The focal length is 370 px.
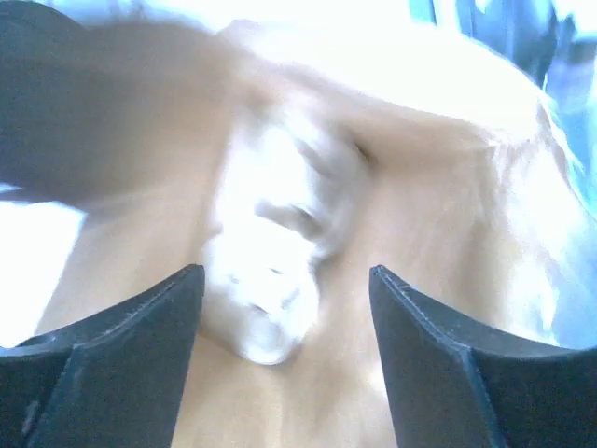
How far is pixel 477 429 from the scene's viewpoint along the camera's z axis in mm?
64

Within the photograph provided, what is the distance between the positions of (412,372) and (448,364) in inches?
0.99

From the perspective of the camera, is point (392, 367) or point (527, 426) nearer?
point (527, 426)

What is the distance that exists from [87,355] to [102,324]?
0.018 m

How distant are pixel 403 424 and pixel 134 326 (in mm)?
78

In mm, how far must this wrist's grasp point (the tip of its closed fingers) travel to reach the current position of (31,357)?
99

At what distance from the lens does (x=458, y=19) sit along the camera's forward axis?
0.378m

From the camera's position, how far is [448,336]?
7.7 cm

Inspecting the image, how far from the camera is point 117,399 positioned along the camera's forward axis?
0.080m

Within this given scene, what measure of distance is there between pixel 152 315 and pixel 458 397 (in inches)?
3.02

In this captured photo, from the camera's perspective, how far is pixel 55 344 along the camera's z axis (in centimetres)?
7.1

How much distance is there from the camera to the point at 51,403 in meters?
0.060

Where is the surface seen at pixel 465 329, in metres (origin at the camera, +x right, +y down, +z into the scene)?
(0.037, 0.023, 0.082)

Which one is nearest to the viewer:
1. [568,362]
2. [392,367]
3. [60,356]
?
[568,362]

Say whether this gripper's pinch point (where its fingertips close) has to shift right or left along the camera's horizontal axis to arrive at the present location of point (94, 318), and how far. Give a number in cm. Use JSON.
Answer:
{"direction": "left", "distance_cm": 4.6}

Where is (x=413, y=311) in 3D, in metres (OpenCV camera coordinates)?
(0.029, 0.022, 0.095)

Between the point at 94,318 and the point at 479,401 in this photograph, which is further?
the point at 94,318

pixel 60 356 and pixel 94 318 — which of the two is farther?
pixel 94 318

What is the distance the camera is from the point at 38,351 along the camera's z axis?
0.064 metres

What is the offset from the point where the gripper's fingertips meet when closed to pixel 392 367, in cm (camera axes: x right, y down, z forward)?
(3.5, 2.5, -3.4)

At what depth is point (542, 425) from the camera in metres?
0.049

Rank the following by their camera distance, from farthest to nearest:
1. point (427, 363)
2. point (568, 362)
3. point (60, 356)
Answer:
point (427, 363)
point (60, 356)
point (568, 362)

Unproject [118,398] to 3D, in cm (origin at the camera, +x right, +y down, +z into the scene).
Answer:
(-4.1, 3.8, 8.1)

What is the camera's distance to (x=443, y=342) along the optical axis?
2.91 inches

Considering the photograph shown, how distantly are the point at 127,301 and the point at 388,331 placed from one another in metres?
0.081
